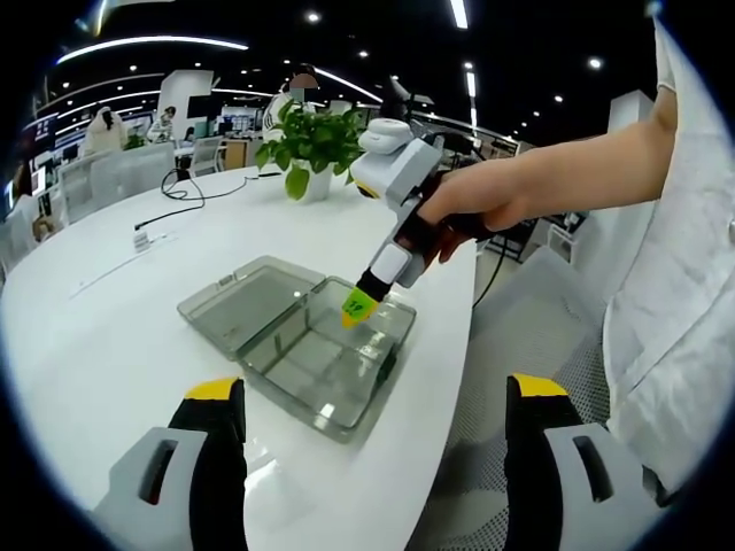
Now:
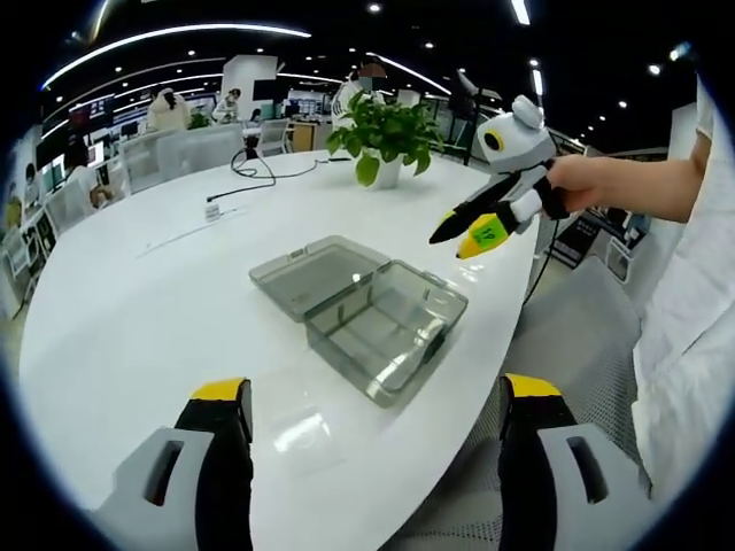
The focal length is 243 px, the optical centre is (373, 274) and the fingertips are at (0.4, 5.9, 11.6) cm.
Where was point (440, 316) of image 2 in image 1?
[387, 332]
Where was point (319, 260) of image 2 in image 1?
[250, 285]
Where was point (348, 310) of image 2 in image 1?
[286, 339]
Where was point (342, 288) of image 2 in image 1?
[277, 315]
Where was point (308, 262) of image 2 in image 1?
[238, 289]
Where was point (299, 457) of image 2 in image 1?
[264, 509]
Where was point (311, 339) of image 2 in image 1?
[249, 378]
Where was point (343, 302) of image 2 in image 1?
[279, 330]
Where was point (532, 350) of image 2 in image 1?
[489, 355]
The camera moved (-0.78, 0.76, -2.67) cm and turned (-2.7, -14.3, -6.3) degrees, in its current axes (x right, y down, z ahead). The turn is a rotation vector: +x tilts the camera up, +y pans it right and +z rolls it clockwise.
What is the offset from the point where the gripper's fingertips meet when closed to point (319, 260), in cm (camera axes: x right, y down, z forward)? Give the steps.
Match in image 1: (250, 285)
Lens distortion: small
Without the rotation = (250, 285) rotated by (2.7, 14.3, 6.3) degrees = (319, 264)
Shift in y = 264 - 260 = 4 px, too small to triangulate
Depth by eye ~ 34.6 cm
Right of the camera = (x - centre x) * depth / focal length = (319 - 373) * 34.6 / 243 = -7.7 cm
Down from the camera = (y - centre y) * depth / focal length = (260 - 274) * 34.6 / 243 = -2.0 cm
Offset = (right, down, depth) - fingertips = (-7.7, -2.0, 34.6) - (0.4, 5.9, 11.6) = (-8.1, -7.9, 23.0) cm
Is that point where the fingertips would close? no
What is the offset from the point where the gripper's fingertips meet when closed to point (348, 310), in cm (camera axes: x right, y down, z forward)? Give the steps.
Match in image 1: (286, 339)
Lens distortion: small
Without the rotation = (286, 339) rotated by (2.7, 14.3, 6.3) degrees = (345, 317)
Shift in y = 317 - 310 = 7 px, too small to triangulate
Depth by eye ~ 28.9 cm
Right of the camera = (x - centre x) * depth / focal length = (348 - 373) * 28.9 / 243 = -3.0 cm
Down from the camera = (y - centre y) * depth / focal length = (310 - 274) * 28.9 / 243 = 4.3 cm
Offset = (right, down, depth) - fingertips = (-3.0, 4.3, 28.9) - (0.4, 5.9, 11.6) = (-3.4, -1.6, 17.3) cm
Is that point where the fingertips would close? no
